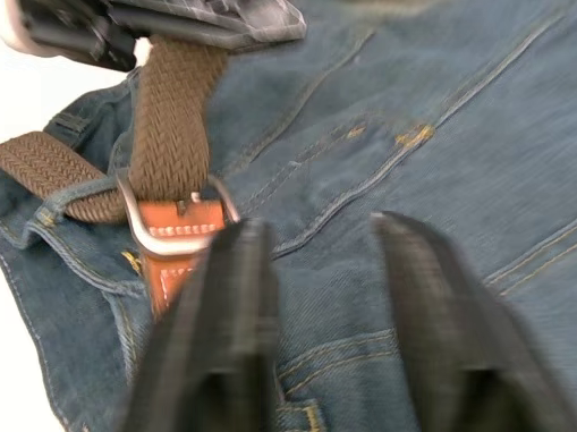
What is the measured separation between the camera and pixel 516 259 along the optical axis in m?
0.182

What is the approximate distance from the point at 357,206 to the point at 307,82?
116 mm

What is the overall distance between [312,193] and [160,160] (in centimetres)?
8.8

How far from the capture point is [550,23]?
10.24 inches

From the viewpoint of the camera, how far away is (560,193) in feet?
0.635

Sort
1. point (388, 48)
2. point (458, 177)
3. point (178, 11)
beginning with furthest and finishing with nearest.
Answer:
point (388, 48) → point (458, 177) → point (178, 11)

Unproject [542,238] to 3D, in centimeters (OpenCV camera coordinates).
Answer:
(10.6, 1.0, 18.4)

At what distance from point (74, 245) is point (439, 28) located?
258 millimetres

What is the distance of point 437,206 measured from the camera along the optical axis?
20.9 cm

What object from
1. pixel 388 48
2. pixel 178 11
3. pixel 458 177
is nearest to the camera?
pixel 178 11

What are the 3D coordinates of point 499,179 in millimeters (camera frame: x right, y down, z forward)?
(100, -17, 209)

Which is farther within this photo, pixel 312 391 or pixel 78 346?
pixel 78 346

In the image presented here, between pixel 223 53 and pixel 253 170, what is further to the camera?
pixel 253 170

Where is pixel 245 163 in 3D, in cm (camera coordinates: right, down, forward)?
(-2.6, -3.1, 26.5)

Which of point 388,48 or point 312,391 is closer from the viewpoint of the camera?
point 312,391

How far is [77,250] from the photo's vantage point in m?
0.209

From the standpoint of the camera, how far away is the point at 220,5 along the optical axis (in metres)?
0.160

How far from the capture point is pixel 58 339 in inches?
8.79

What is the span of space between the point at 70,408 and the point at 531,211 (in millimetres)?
222

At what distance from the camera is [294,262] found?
20.9 centimetres

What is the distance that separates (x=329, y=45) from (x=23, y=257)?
239 millimetres

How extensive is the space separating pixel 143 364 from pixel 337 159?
0.195 metres

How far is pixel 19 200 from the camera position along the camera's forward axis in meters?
0.254
